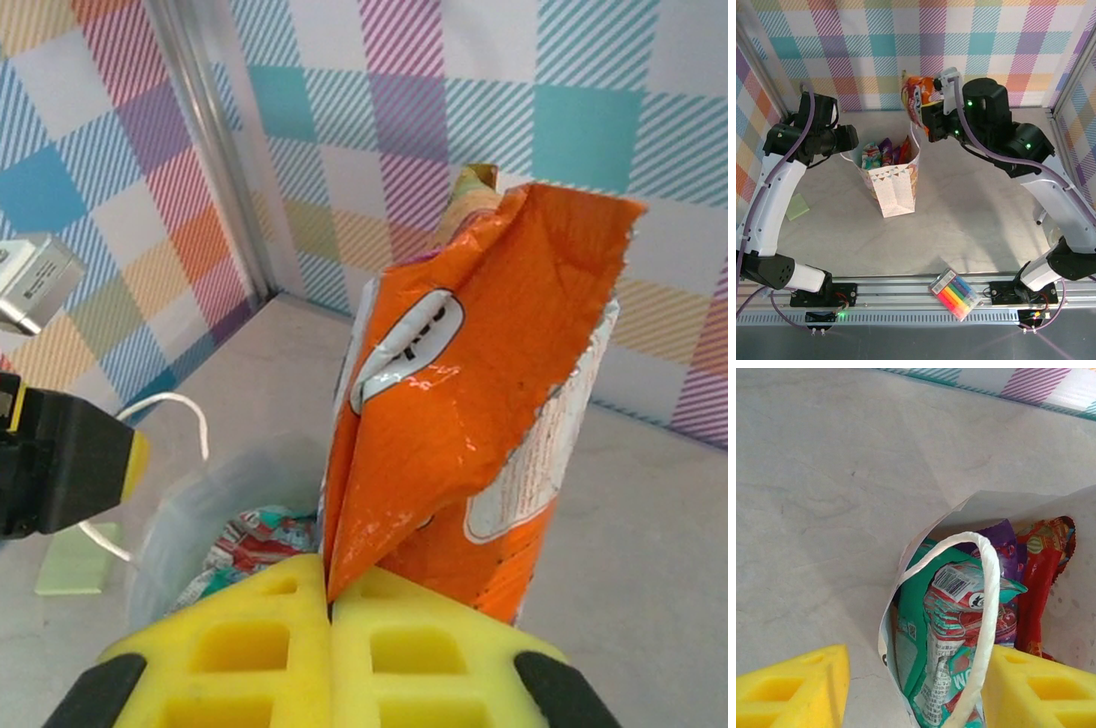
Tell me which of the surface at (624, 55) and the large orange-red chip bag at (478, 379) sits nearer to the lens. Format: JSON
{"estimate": "large orange-red chip bag at (478, 379)"}
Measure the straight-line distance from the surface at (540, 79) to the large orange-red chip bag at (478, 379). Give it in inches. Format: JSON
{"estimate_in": 20.6}
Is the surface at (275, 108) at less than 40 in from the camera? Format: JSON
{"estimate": true}
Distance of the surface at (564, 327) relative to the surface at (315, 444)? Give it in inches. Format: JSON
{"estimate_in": 12.8}
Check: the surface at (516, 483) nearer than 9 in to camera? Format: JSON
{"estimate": true}
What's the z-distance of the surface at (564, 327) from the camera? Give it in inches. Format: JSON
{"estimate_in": 3.0}
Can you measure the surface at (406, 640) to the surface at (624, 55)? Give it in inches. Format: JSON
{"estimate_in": 20.7}
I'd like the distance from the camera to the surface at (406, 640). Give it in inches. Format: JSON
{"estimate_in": 2.8}
